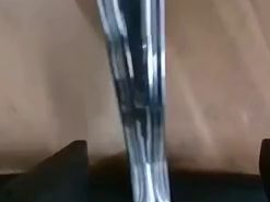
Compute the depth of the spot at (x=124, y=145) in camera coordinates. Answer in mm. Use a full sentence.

The distance from the camera to the spot at (x=124, y=145) is 120 mm.

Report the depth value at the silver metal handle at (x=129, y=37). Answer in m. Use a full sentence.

Relative to the camera, the silver metal handle at (x=129, y=37) sits at a depth of 0.091 m.

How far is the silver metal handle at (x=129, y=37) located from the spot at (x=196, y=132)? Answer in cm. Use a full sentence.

The segment joining the silver metal handle at (x=129, y=37) and the spot at (x=196, y=132) has a length of 4.2 cm.

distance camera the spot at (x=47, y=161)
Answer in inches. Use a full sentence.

The camera is separated from the spot at (x=47, y=161) by 3.5 in.

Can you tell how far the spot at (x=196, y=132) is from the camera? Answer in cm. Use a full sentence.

Looking through the camera, the spot at (x=196, y=132) is about 11.5 cm away.

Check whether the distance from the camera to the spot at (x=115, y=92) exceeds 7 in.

no

